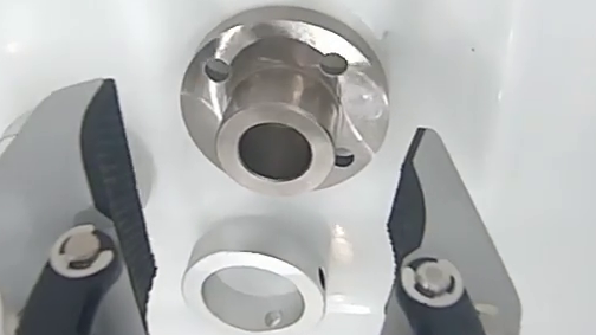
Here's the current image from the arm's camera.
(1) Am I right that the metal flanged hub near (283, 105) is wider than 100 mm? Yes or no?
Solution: No
